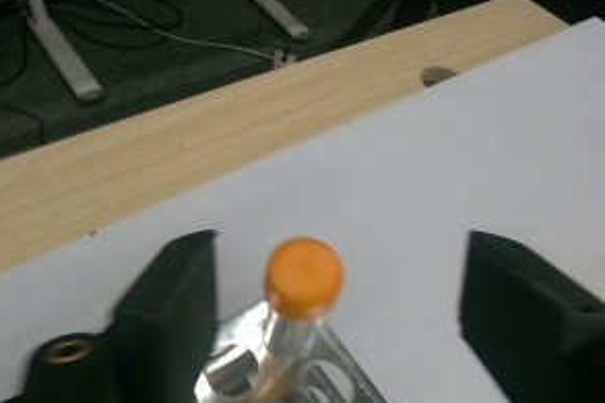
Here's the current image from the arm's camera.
| the orange cap at pixel <304, 269> width across | 0.021 m |
| range to the orange cap at pixel <304, 269> | 0.120 m |
